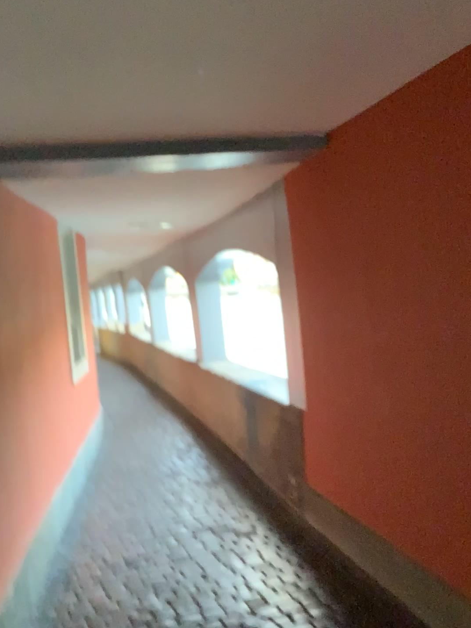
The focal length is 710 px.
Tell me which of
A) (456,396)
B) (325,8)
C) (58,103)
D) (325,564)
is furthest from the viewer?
(325,564)

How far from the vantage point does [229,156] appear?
3.13 meters

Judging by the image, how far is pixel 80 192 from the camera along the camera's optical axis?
11.9 ft

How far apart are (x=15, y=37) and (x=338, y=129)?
5.64ft

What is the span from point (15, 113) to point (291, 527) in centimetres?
276

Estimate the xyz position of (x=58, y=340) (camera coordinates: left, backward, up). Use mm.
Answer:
(1225, -4905, -182)

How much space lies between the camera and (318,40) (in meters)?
1.97

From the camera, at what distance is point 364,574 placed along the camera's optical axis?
3.25 metres

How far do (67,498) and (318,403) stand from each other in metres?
1.73

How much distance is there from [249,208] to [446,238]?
2.31m

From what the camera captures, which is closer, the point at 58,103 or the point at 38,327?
the point at 58,103

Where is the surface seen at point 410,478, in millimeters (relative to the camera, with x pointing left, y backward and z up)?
(-708, -2866, -666)

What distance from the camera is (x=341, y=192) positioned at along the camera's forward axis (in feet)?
10.6

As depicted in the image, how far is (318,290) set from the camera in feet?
12.0

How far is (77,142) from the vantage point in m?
2.84

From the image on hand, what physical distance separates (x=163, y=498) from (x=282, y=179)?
7.64 ft

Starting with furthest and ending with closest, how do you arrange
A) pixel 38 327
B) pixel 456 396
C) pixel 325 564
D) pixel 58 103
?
pixel 38 327 > pixel 325 564 > pixel 456 396 > pixel 58 103

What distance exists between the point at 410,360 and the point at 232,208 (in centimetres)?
210

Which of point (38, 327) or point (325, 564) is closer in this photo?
point (325, 564)

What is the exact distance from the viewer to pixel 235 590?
10.7 ft

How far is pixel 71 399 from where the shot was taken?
4906 millimetres

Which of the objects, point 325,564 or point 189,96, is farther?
point 325,564

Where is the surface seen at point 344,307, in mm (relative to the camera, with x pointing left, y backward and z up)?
(-515, -3340, 31)
